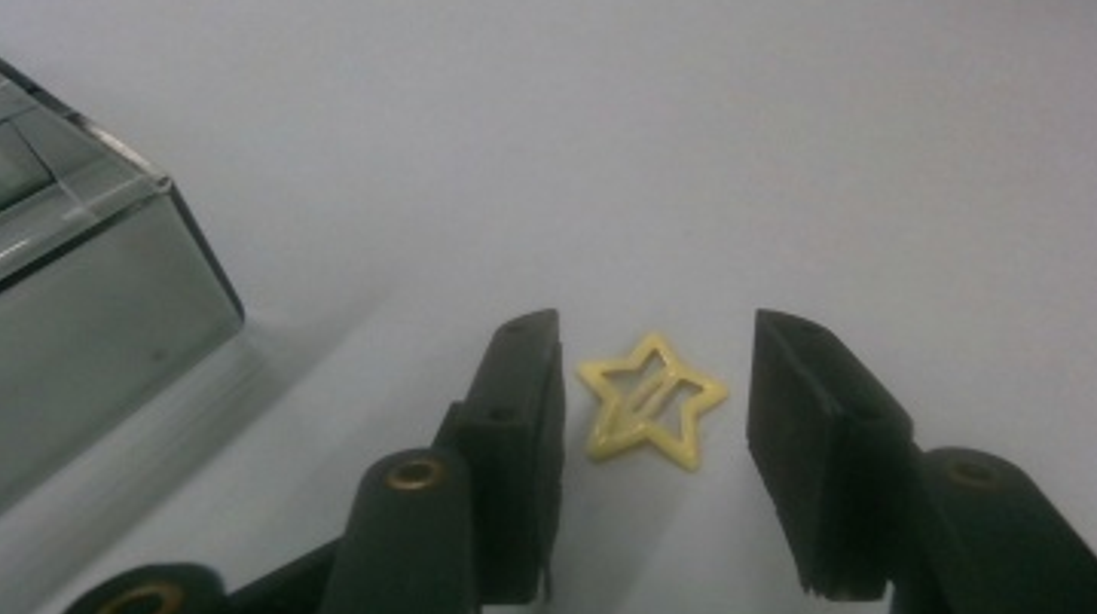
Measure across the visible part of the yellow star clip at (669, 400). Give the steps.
Physical size ≈ 2.5 cm
Endpoints: (594, 393), (716, 405)
Apparent size = √((716 - 594)² + (405 - 393)²) = 123 px
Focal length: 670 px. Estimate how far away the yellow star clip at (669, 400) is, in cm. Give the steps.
Depth = focal length × physical size / apparent size = 670 × 2.5 / 123 = 13.6 cm
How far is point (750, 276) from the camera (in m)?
0.155
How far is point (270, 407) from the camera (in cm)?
12.7
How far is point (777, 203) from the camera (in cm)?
16.9
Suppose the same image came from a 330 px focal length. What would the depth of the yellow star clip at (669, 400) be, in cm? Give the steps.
Depth = focal length × physical size / apparent size = 330 × 2.5 / 123 = 6.7 cm
